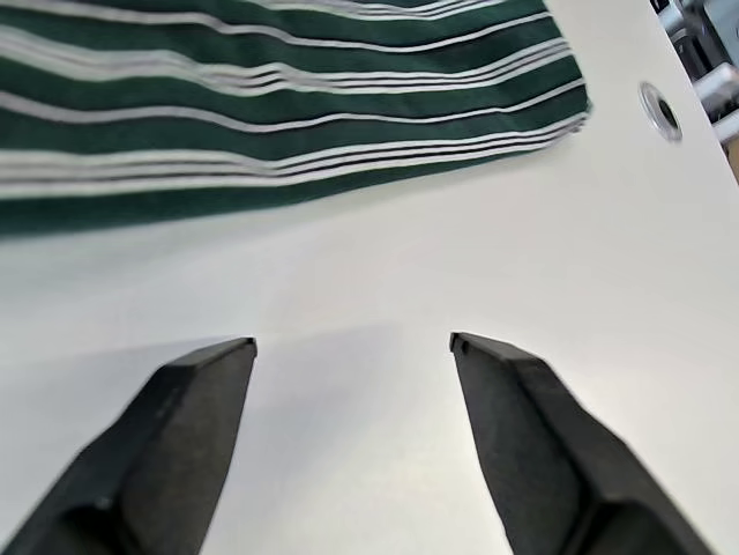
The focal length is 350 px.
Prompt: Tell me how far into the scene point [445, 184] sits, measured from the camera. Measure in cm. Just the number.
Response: 17.3

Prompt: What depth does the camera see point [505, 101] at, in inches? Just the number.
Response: 7.9

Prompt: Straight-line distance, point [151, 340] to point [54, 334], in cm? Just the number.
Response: 2.5

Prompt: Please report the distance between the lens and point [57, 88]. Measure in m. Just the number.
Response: 0.108

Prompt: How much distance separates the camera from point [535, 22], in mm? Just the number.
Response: 210

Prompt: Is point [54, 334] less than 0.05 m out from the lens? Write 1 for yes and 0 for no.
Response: 0

